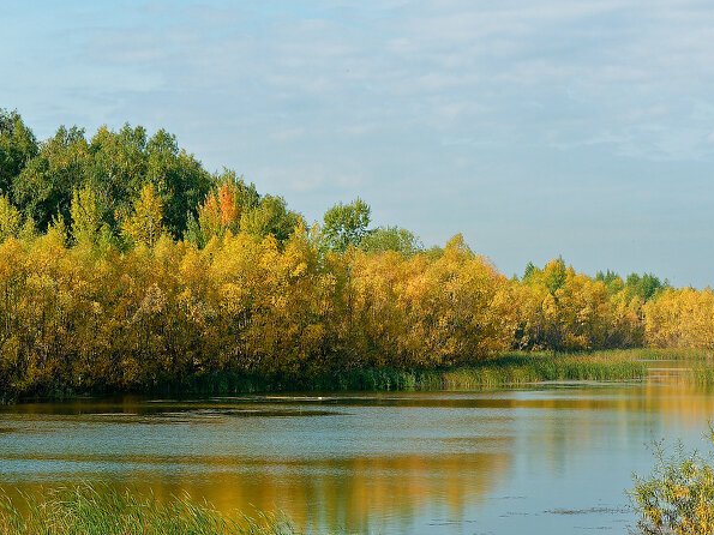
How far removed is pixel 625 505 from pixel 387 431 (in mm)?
19072

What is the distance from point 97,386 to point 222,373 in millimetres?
9733

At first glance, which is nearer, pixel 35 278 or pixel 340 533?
pixel 340 533

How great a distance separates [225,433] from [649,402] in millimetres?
27375

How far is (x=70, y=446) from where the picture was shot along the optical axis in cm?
3720

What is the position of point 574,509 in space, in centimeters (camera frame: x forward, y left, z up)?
(2636, -518, -579)

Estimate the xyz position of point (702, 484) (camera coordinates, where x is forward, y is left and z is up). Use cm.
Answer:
(1216, -377, -238)

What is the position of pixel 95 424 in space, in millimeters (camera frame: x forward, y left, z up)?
(45880, 11096, -6643)

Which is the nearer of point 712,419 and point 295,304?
point 712,419

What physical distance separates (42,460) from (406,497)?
12314 mm

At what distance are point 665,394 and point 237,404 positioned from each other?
1024 inches

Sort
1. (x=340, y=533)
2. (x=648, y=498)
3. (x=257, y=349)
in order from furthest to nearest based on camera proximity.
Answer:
(x=257, y=349)
(x=340, y=533)
(x=648, y=498)

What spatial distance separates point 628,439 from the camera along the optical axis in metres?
41.3

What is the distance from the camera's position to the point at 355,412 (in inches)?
2149

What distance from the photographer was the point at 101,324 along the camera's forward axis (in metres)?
63.7

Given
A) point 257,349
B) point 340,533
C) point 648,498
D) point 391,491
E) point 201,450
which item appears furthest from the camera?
point 257,349

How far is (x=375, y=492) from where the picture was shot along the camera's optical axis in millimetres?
28614

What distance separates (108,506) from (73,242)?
5610 centimetres

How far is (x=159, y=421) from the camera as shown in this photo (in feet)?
155

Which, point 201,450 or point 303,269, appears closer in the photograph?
point 201,450

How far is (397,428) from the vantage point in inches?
1822

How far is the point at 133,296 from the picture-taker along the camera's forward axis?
66.6 metres

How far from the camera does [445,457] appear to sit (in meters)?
36.3
